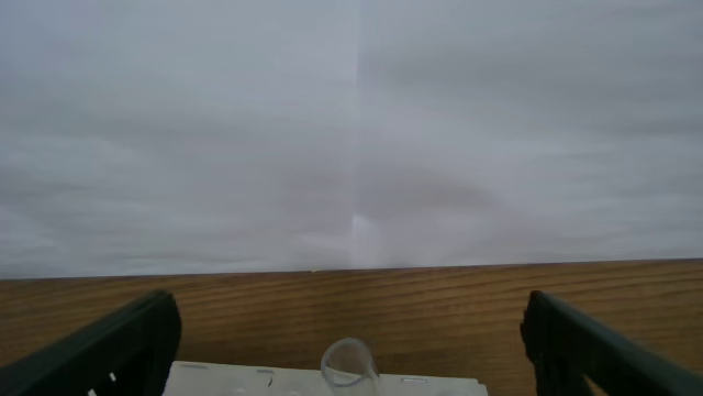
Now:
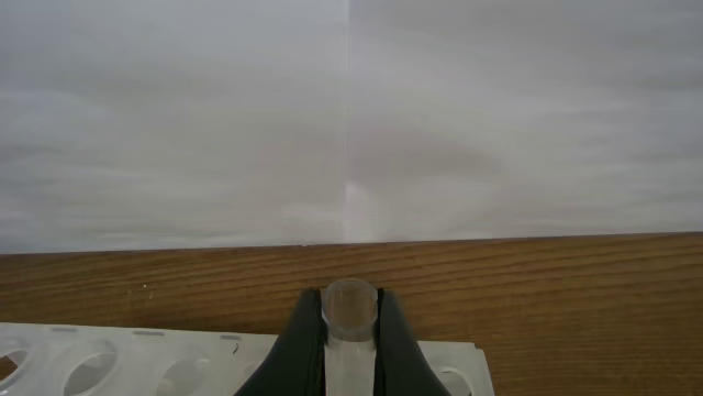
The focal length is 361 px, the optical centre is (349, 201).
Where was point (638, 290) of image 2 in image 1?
[627, 317]
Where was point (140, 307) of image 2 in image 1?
hidden
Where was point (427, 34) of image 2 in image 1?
[428, 86]
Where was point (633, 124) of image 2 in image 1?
[618, 162]
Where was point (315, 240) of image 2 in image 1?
[324, 266]
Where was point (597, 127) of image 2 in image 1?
[585, 164]
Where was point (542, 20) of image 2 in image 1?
[531, 73]
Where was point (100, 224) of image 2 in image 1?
[123, 252]
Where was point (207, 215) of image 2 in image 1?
[223, 243]
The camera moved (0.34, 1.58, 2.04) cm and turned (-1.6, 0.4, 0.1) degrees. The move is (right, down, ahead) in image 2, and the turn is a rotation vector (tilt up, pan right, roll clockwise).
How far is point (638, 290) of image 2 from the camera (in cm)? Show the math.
Match in image 1: (627, 317)
Lens distortion: small
Corrected for the turn = (627, 317) rotated by (1.6, -0.4, -0.1) degrees = (621, 305)
Disparity in x = 621 − 638 = -17 px
Pixels from centre = 621 − 349 = 272 px
Depth = (focal length × move right − pixels from centre × move ahead) ÷ disparity = (361 × 0.34 − 272 × 2.04) ÷ (-17) = (122.74 − 554.88) ÷ (-17) = -432.14 ÷ (-17) = 25.4 cm
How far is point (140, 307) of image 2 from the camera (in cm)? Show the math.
Match in image 1: hidden, so can't triangulate
Estimated depth ≈ 24.9 cm
